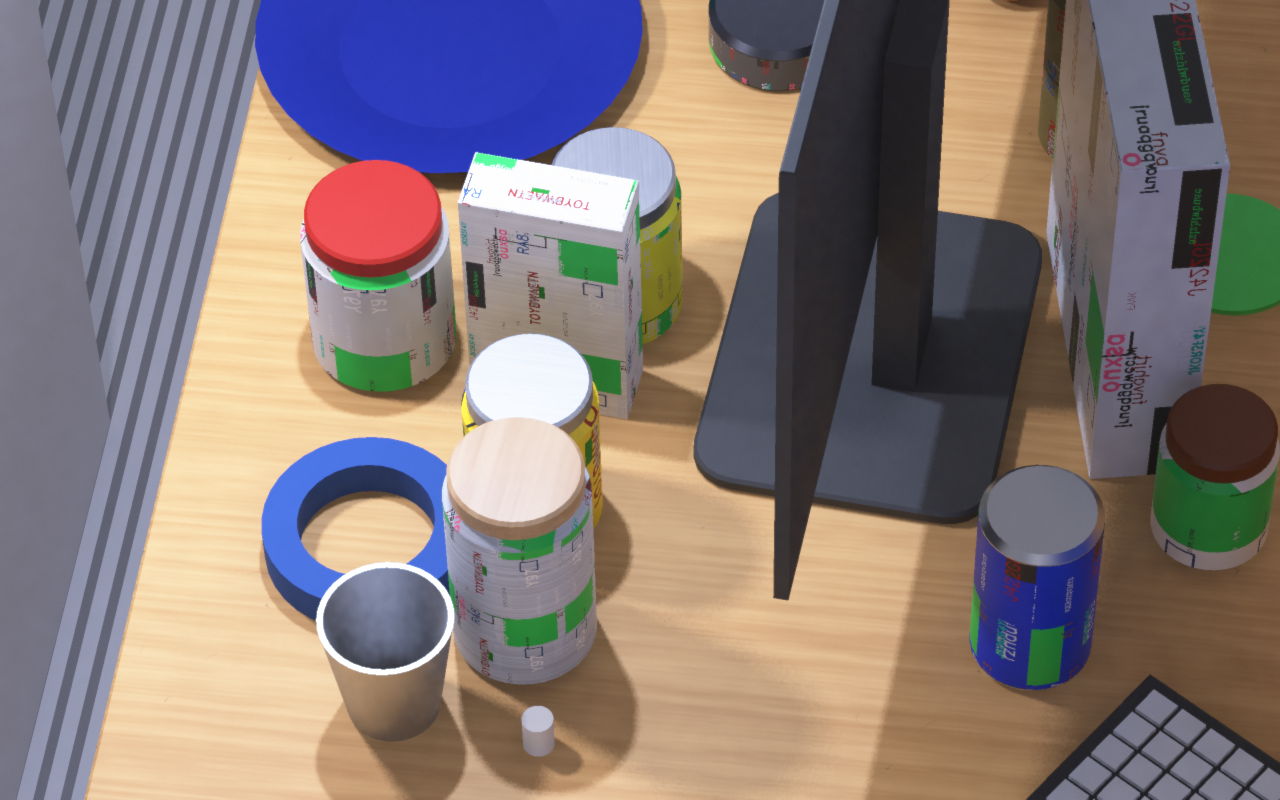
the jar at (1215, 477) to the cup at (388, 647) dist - 45 centimetres.
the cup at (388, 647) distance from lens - 245 centimetres.
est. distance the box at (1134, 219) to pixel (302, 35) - 61 centimetres.
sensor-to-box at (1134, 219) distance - 236 centimetres.
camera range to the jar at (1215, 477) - 242 centimetres.
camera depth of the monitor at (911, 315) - 251 centimetres.
